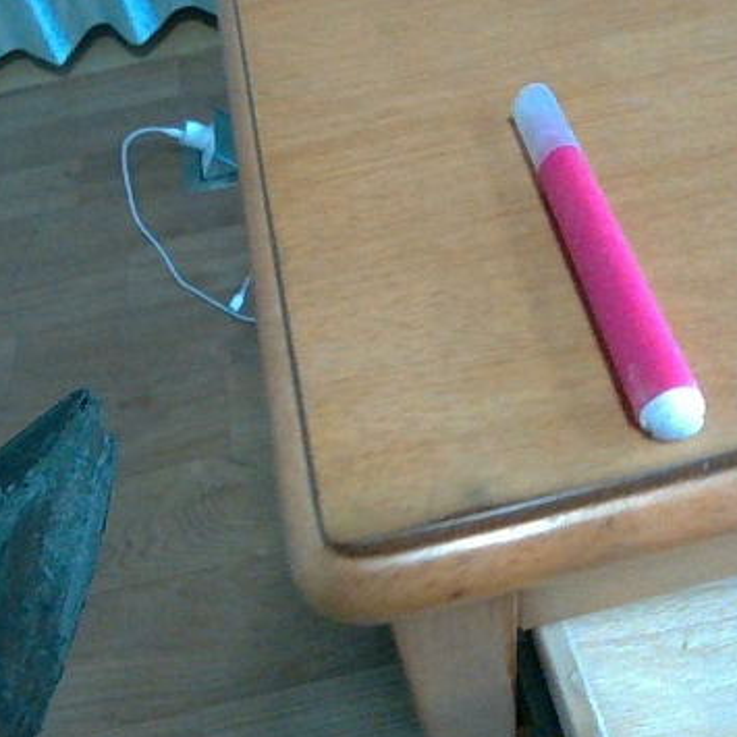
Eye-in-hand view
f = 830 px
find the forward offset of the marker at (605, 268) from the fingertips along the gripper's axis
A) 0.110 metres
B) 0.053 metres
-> A) 0.110 metres
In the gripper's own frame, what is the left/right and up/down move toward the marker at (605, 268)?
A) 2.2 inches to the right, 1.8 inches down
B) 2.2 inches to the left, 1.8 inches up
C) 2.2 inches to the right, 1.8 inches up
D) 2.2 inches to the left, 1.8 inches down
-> A) 2.2 inches to the right, 1.8 inches down
